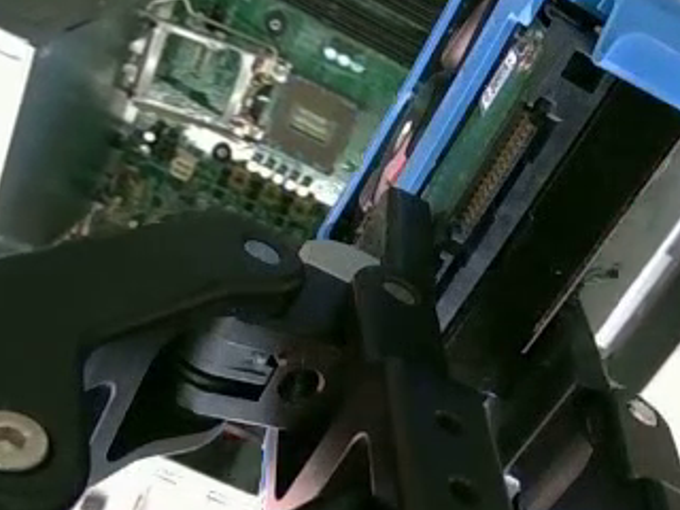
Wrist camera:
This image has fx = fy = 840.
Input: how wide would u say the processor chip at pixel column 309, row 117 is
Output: 4.2 centimeters
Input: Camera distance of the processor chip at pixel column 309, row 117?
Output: 44.2 centimeters
